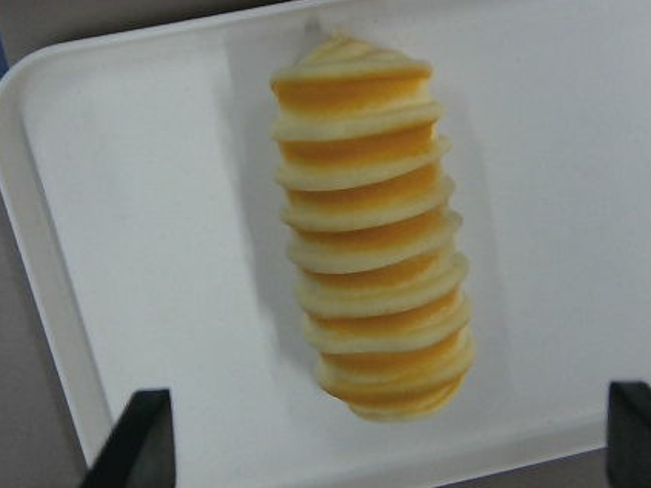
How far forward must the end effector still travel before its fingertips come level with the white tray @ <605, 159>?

about 14 cm

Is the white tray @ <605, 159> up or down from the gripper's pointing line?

up

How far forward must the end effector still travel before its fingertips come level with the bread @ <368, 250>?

about 10 cm

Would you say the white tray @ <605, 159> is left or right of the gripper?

right

